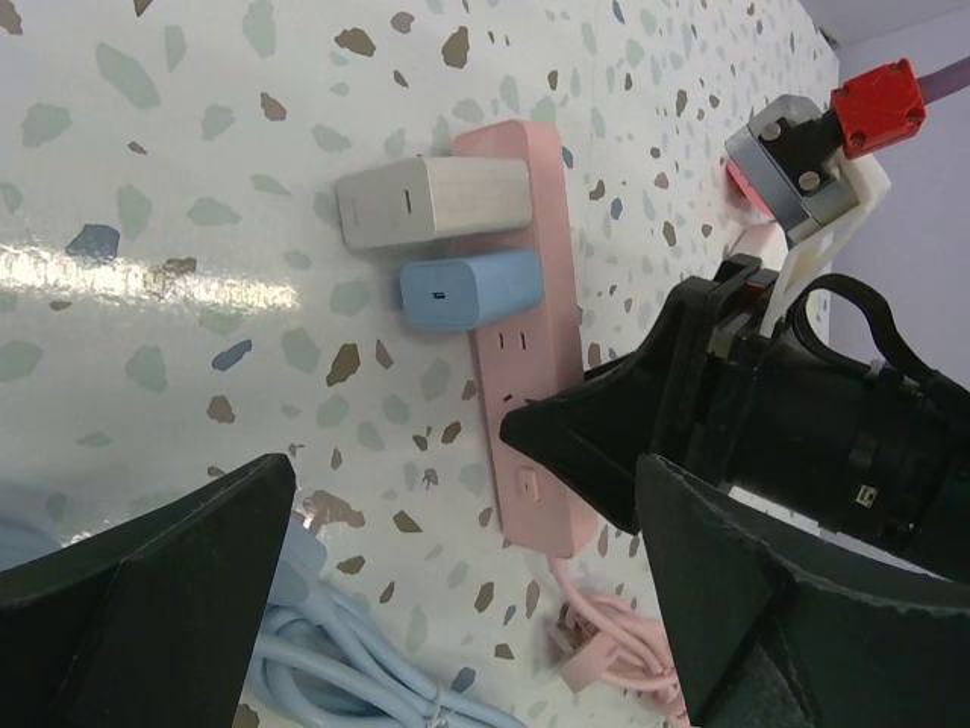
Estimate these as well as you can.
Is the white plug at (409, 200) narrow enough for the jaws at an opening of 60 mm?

yep

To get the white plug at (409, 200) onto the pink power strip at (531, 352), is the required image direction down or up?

down

